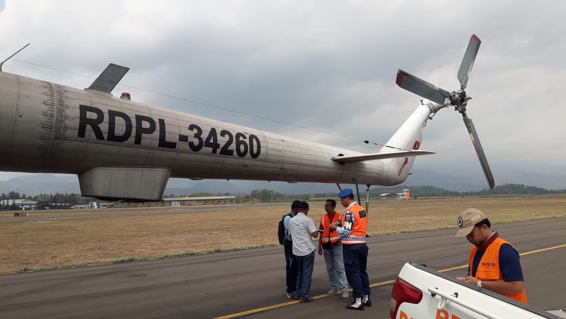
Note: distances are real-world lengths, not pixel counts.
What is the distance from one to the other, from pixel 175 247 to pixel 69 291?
906cm

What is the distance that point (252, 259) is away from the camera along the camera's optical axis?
12.8m

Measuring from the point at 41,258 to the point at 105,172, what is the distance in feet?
37.0

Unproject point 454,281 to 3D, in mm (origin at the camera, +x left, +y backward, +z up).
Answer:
(-1154, -2449, -820)

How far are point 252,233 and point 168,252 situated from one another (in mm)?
8884

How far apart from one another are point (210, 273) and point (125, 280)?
2275 mm

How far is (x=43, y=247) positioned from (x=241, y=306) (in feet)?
53.9

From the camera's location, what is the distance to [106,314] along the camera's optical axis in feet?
22.4

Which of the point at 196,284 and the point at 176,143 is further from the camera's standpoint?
the point at 196,284

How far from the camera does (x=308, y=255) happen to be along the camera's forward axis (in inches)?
289

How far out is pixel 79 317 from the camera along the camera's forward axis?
6.71 m

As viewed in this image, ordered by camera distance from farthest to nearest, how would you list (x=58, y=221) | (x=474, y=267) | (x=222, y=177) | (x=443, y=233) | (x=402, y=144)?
(x=58, y=221) → (x=443, y=233) → (x=402, y=144) → (x=222, y=177) → (x=474, y=267)

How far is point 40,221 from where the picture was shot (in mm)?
42156

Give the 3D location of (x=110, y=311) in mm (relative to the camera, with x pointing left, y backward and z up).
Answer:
(3332, -7023, -2934)

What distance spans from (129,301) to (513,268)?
7.35 metres

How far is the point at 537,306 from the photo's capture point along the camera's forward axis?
6.80m

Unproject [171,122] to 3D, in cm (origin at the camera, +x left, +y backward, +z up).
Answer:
(226, -736, 74)

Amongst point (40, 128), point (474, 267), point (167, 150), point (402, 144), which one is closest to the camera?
point (474, 267)

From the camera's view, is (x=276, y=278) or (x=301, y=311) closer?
(x=301, y=311)

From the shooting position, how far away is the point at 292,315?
6.55 m

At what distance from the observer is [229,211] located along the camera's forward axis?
57.7 meters

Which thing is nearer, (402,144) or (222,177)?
(222,177)

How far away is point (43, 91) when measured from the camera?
6082 millimetres
